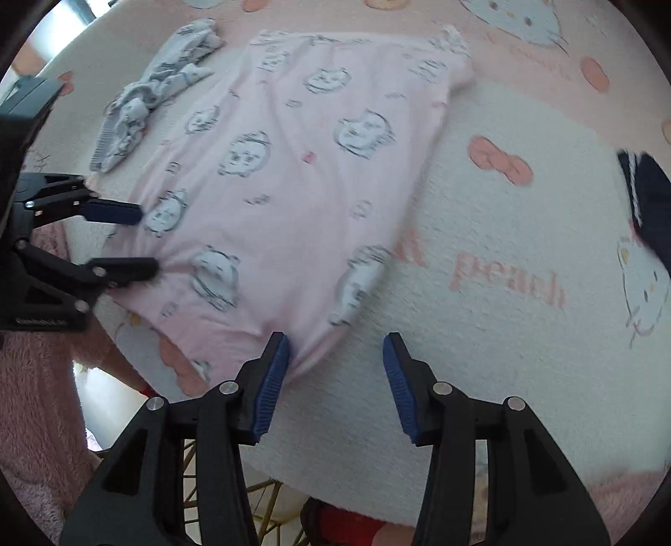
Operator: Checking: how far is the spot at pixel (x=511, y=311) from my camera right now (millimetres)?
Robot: 122mm
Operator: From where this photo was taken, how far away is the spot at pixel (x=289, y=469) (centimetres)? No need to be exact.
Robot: 12cm
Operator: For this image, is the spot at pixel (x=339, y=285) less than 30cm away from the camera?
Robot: Yes
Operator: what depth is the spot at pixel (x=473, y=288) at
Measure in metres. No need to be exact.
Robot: 0.13m
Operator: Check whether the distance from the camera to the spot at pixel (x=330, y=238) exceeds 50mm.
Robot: Yes
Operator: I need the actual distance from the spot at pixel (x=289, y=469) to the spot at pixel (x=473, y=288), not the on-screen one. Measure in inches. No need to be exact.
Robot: 6in
